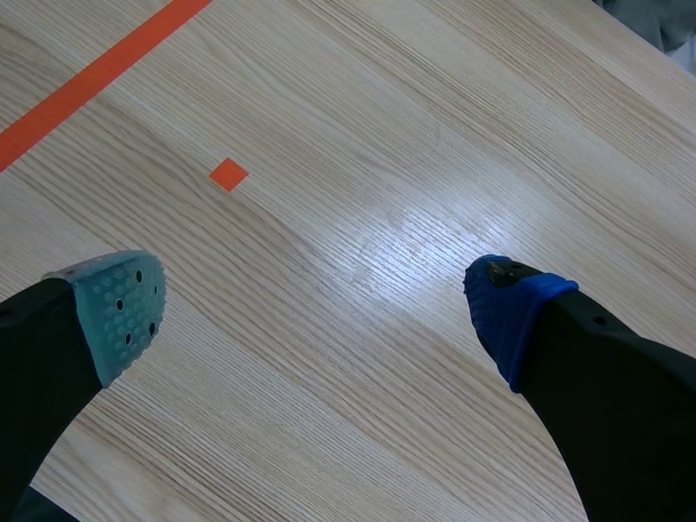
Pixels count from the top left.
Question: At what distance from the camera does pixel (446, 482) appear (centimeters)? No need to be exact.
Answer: 28 cm

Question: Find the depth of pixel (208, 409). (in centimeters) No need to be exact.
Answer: 26 cm

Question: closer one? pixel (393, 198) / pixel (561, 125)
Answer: Pixel (393, 198)

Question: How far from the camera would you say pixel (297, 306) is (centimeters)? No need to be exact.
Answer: 29 cm

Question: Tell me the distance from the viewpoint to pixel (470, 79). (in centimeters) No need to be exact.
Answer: 38 cm

